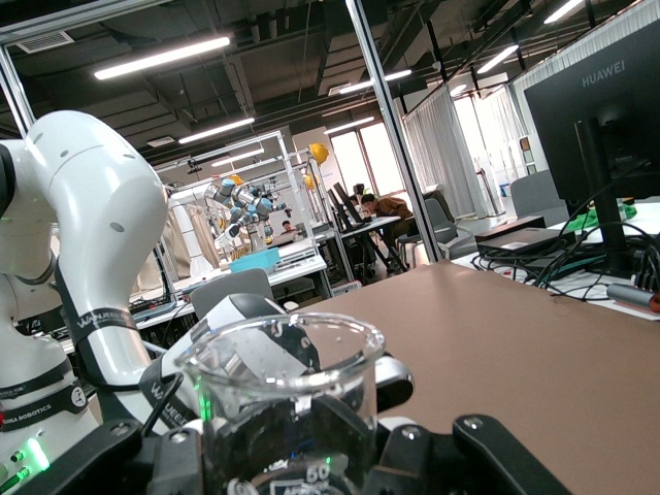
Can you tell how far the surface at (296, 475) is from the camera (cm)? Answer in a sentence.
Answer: Relative to the camera, the surface at (296, 475) sits at a depth of 9.5cm.
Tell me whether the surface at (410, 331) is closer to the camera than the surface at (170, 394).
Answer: no
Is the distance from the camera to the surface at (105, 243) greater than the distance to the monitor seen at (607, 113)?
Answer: no
